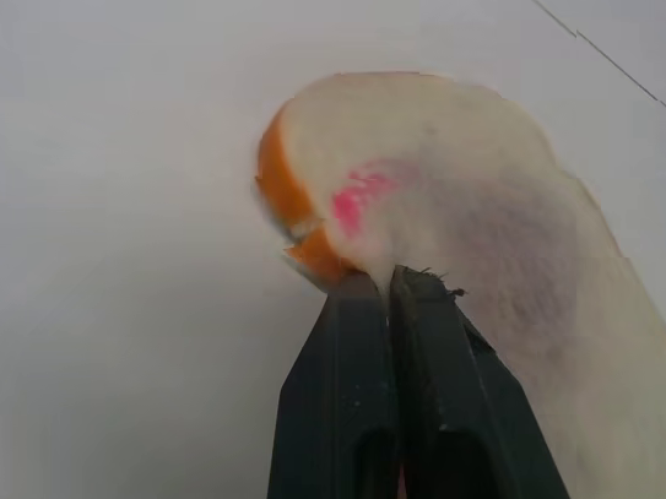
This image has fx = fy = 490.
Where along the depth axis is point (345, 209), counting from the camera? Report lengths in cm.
10.5 centimeters
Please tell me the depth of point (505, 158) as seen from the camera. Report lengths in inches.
5.3 inches
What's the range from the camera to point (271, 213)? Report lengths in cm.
11.2 centimeters
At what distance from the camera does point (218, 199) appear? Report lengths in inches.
4.4 inches
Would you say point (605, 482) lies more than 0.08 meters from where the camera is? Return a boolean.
true
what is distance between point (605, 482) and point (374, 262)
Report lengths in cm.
6.9 centimeters
